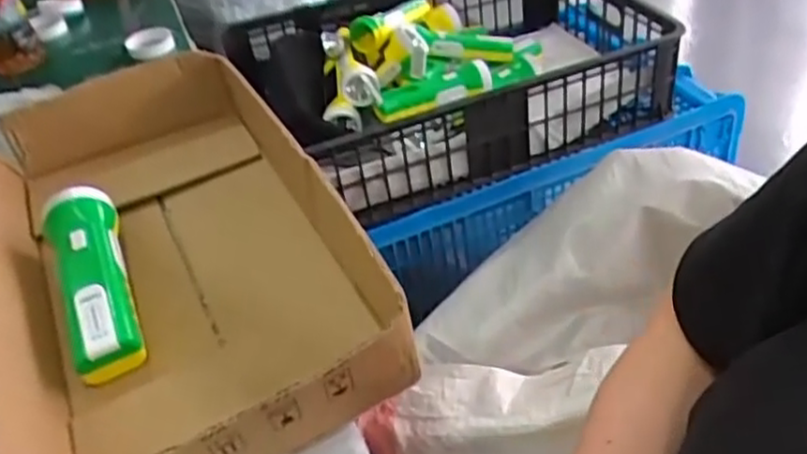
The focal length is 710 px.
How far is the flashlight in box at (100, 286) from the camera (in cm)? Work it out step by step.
Edge pixels: (71, 187), (116, 378)
True span ~ 14.1 cm
Span in the image = sqrt((116 - 71)**2 + (378 - 187)**2) = 196 px
Distance = focal length * true span / span in the image = 710 * 14.1 / 196 = 51.1 cm
